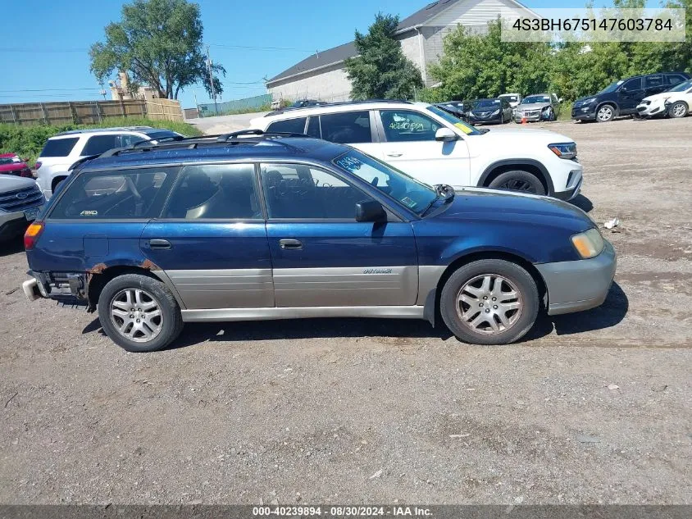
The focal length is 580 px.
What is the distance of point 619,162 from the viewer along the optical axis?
12902mm

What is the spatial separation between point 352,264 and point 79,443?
2.30 m

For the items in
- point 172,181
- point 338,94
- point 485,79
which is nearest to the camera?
point 172,181

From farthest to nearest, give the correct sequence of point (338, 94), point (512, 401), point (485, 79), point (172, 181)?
point (338, 94)
point (485, 79)
point (172, 181)
point (512, 401)

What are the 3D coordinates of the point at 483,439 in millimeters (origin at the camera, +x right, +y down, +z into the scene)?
(823, 1081, 3503)

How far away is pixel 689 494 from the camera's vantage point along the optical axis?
2885 millimetres

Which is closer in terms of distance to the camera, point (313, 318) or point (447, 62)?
point (313, 318)

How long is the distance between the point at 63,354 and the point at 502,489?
4061mm

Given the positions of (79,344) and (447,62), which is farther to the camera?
(447,62)

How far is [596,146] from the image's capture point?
16.5 m

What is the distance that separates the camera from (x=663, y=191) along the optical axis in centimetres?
960

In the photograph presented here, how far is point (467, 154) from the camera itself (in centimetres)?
790

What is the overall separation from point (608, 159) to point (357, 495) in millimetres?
12587

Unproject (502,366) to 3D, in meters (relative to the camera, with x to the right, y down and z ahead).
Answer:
(1.16, 0.79, 4.34)

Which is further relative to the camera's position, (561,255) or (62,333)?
(62,333)

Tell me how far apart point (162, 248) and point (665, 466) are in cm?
386

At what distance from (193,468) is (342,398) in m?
1.11

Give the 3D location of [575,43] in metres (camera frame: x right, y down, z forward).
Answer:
(14.08, -13.25, 35.77)

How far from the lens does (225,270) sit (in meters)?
4.81

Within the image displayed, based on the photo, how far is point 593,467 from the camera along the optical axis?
316cm

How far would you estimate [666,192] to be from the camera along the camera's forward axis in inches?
375

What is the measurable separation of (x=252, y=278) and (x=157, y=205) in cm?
106

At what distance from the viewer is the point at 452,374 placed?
4.29 meters
